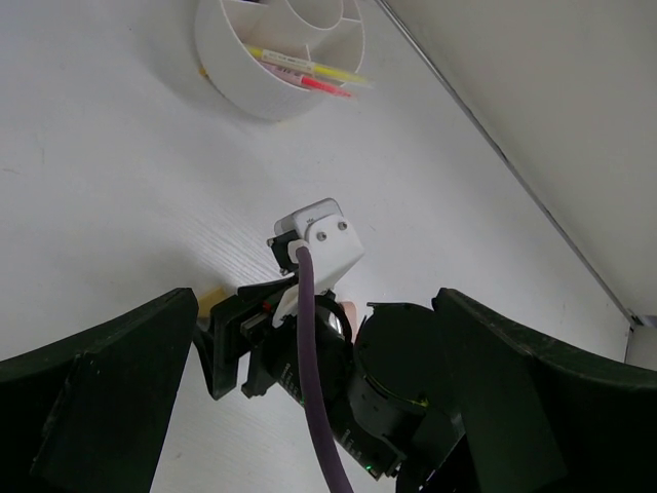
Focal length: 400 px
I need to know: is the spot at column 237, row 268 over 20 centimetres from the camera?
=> yes
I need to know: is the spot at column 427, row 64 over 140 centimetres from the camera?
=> no
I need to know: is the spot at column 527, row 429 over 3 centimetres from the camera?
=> yes
